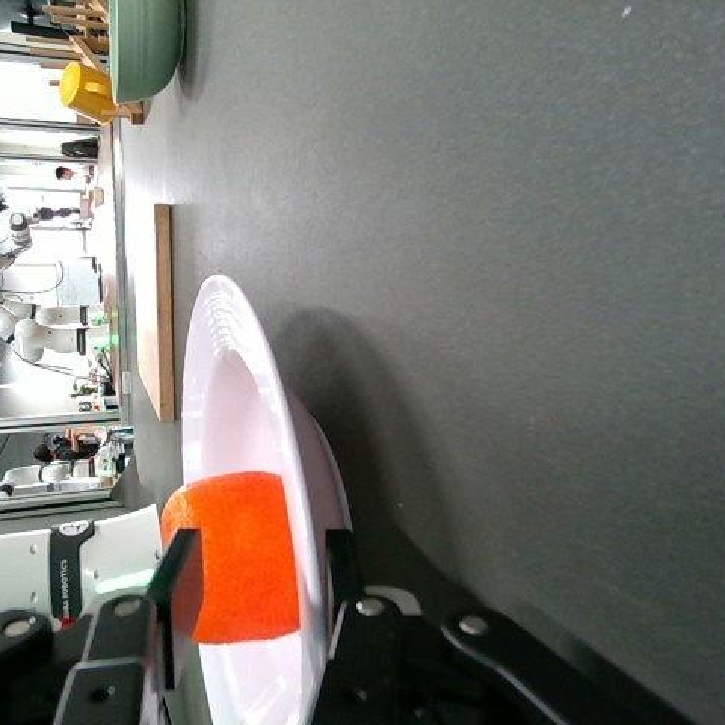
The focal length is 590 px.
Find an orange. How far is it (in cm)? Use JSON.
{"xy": [245, 552], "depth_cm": 20.3}
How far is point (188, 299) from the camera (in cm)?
52.4
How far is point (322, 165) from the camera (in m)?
0.213
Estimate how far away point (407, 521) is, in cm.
16.6
